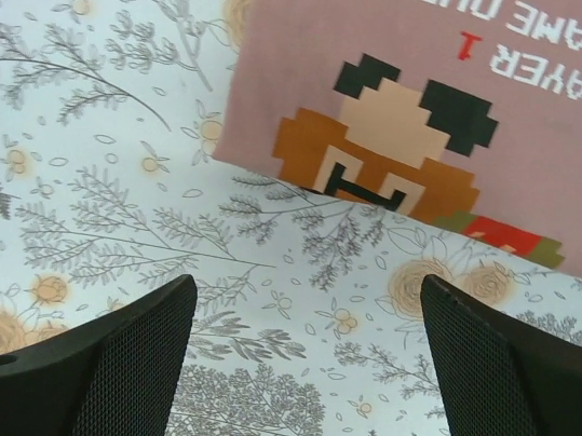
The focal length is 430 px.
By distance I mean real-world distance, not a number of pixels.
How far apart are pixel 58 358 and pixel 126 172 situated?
0.622 ft

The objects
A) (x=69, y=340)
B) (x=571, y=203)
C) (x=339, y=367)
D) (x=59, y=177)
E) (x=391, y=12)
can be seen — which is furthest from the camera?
(x=339, y=367)

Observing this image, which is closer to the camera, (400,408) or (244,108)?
(244,108)

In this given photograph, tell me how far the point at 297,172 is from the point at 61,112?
0.139m

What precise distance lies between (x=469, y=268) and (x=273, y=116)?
149 millimetres

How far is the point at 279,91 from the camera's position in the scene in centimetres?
21.3

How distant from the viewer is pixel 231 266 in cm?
26.3

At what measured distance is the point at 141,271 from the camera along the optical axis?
26.7cm

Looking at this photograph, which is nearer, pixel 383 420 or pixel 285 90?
pixel 285 90

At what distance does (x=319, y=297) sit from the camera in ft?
0.868

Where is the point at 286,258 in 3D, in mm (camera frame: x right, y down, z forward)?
(-2, 25, 260)

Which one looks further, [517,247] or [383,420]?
[383,420]

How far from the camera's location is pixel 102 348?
0.284 feet

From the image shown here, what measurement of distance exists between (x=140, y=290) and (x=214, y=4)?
0.173 meters

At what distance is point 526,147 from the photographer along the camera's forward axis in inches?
8.52

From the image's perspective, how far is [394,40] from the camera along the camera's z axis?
20.5 centimetres

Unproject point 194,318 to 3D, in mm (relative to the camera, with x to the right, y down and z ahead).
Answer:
(-61, 65, 273)

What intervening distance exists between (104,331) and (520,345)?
3.47 inches

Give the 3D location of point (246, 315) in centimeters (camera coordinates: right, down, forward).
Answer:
(-2.8, 6.2, 27.0)

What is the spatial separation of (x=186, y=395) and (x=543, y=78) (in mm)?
289

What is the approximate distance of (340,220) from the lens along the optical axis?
0.828ft

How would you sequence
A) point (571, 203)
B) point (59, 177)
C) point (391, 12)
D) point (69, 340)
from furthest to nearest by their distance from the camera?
point (59, 177) > point (571, 203) > point (391, 12) > point (69, 340)

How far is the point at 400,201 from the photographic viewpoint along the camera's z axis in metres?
0.223
